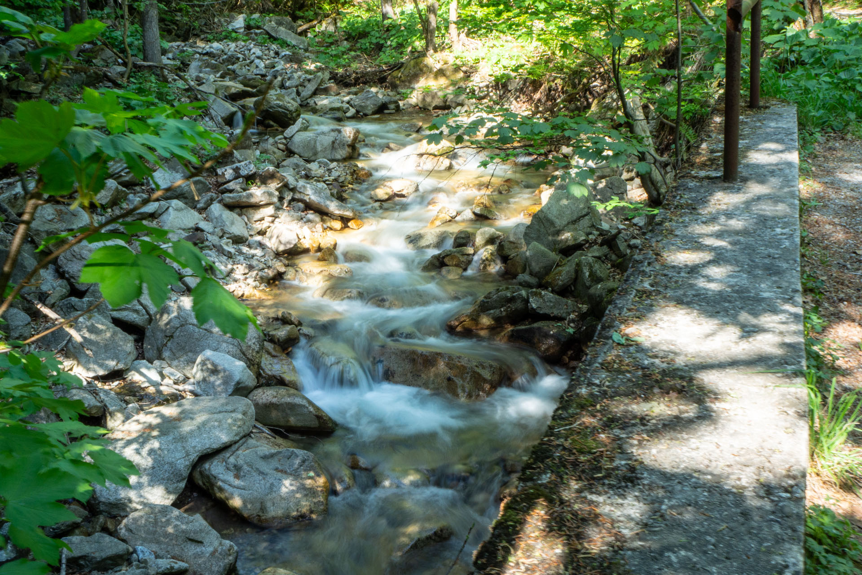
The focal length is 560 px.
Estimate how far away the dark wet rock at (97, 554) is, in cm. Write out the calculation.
Endpoints: (66, 557), (132, 549)
True size ≈ 34.1 cm
Size in pixels = √((132 - 66)² + (557 - 549)²) = 66 px
Depth = focal length × true size / size in pixels = 560 × 34.1 / 66 = 289.3 cm
